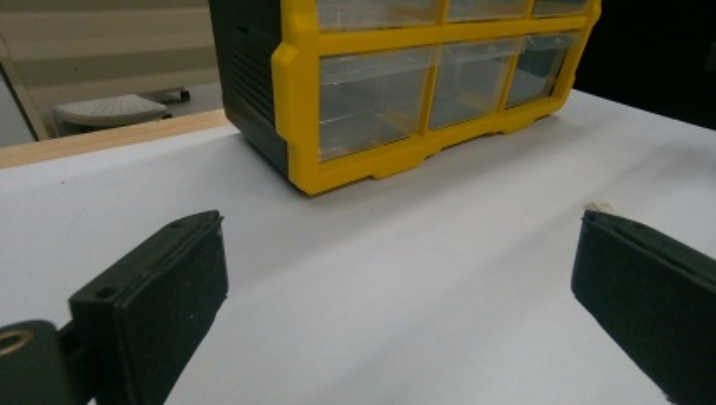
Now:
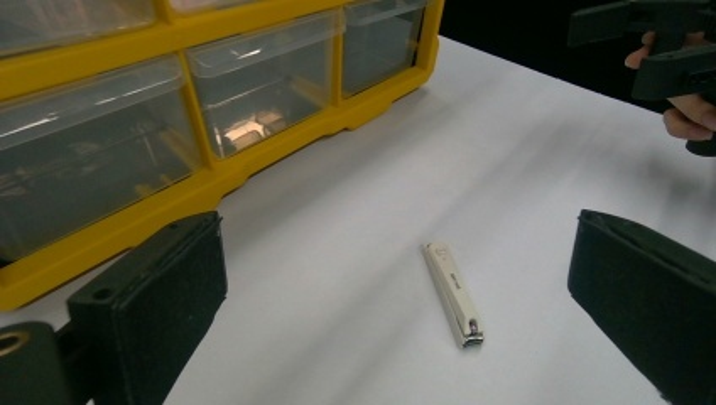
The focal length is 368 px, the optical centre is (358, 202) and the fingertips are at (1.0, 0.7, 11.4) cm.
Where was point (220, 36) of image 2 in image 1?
[461, 39]
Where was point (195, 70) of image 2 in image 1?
[443, 57]
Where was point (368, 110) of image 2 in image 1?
[518, 121]
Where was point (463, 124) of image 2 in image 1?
[594, 141]
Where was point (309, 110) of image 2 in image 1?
[479, 113]
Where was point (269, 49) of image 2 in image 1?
[484, 53]
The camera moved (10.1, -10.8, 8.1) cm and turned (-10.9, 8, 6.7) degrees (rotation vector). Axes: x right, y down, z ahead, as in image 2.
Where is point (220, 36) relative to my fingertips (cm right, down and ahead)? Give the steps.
Match in image 1: (461, 39)
Lens distortion: small
Corrected for the turn = (461, 39) rotated by (10.9, -8, -6.7) degrees = (390, -57)
Parallax in x = 390 - 220 = 170 px
Pixels from centre = 390 - 358 = 32 px
Depth = (focal length * move right - pixels from centre * move ahead) / parallax = (368 * 10.1 - 32 * 8.1) / 170 = (3716.8 - 259.2) / 170 = 3457.6 / 170 = 20.3 cm
Right of the camera = (x - centre x) * depth / focal length = (220 - 358) * 20.3 / 368 = -7.6 cm
Down from the camera = (y - centre y) * depth / focal length = (36 - 202) * 20.3 / 368 = -9.2 cm
From the fingertips = (right, down, depth) - fingertips = (-7.6, -9.2, 20.3) - (1.0, 0.7, 11.4) = (-8.6, -9.9, 8.9) cm
Between the fingers? no
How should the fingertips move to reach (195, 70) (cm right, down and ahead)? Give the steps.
Match in image 1: (443, 57)
Lens distortion: small
Corrected for the turn = (443, 57) rotated by (10.9, -8, -6.7) degrees = (373, -34)
Parallax in x = 373 - 195 = 178 px
Pixels from centre = 373 - 358 = 15 px
Depth = (focal length * move right - pixels from centre * move ahead) / parallax = (368 * 10.1 - 15 * 8.1) / 178 = (3716.8 - 121.5) / 178 = 3595.3 / 178 = 20.2 cm
Right of the camera ~ -9.0 cm
Down from the camera ~ -7.4 cm
From the fingertips = (right, down, depth) - fingertips = (-9.0, -7.4, 20.2) - (1.0, 0.7, 11.4) = (-10.0, -8.1, 8.8) cm
Between the fingers? no
